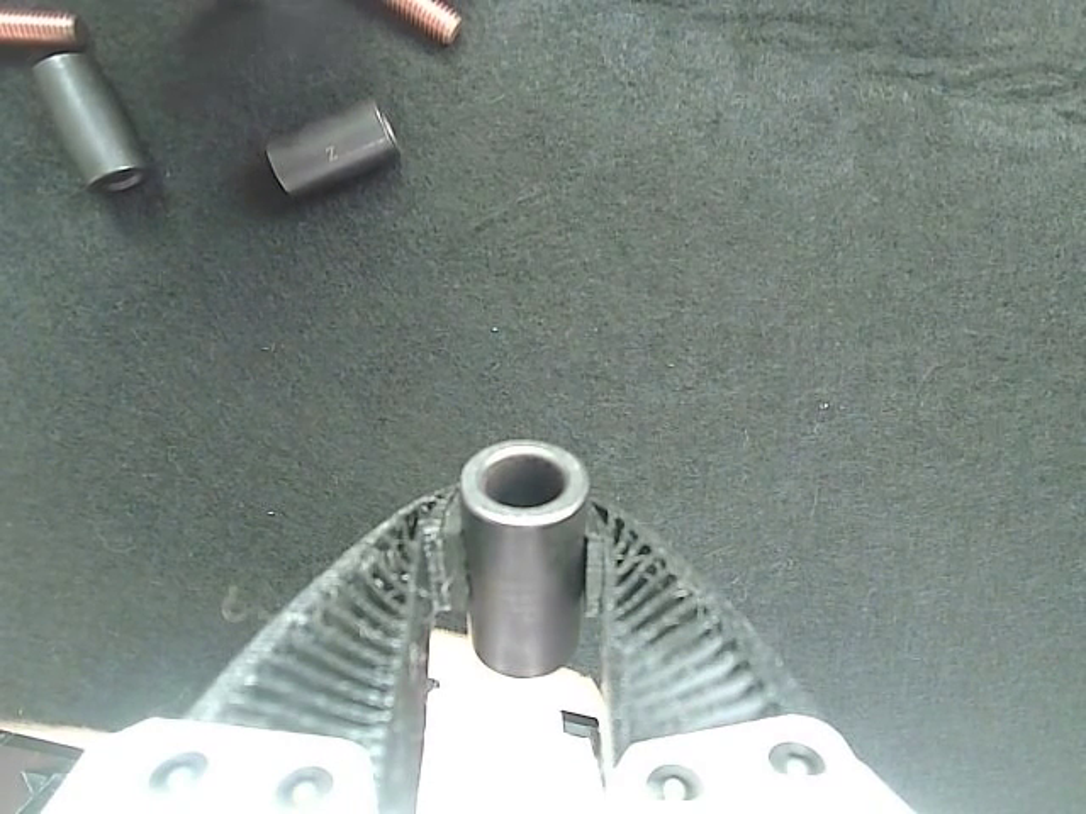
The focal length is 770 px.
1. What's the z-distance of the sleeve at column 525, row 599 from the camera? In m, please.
0.120m
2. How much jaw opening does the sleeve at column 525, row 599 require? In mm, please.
19mm
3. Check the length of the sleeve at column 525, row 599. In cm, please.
4.1cm
